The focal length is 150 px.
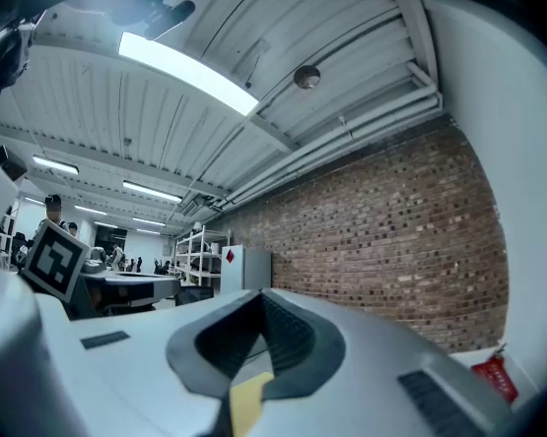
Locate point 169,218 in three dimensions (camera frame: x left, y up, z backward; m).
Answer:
(3.135, -0.029, -3.890)

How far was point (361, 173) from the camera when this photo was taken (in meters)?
1.465

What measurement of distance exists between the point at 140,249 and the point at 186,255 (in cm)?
283.0

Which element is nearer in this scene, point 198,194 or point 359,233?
point 359,233

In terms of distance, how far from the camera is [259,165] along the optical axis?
7.704ft

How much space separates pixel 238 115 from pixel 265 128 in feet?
1.169

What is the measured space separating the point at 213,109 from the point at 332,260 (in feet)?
6.770

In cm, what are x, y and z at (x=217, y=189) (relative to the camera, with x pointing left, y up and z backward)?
(113.8, 59.1, -286.5)

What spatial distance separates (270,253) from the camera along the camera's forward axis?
6.865 feet

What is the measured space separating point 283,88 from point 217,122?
0.828 m

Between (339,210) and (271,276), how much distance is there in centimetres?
126.6

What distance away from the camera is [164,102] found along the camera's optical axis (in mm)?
1095

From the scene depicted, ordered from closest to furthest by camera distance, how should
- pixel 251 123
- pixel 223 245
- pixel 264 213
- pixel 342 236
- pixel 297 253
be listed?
1. pixel 251 123
2. pixel 342 236
3. pixel 297 253
4. pixel 264 213
5. pixel 223 245

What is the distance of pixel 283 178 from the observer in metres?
2.069

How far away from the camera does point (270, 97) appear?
1.236 m

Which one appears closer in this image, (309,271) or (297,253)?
(309,271)

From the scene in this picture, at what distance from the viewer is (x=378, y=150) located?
53.01 inches

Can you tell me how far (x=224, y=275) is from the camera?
1.859 metres

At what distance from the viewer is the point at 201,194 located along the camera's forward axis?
317.1 cm

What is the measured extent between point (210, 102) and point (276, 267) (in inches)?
82.22

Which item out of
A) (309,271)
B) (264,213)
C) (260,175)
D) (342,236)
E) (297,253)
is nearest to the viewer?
(342,236)

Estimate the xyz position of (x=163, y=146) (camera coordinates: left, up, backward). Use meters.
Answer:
(1.565, 1.037, -1.678)
